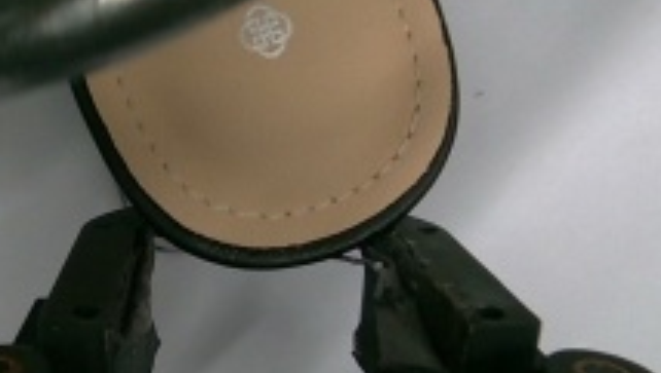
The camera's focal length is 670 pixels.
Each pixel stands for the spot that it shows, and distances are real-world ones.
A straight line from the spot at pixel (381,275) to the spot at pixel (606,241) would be 8.4 centimetres long.
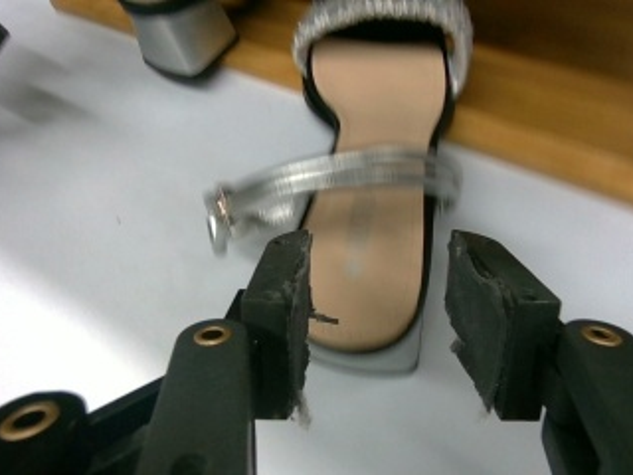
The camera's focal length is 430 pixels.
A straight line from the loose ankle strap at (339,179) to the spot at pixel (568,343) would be 11.7 centimetres long.
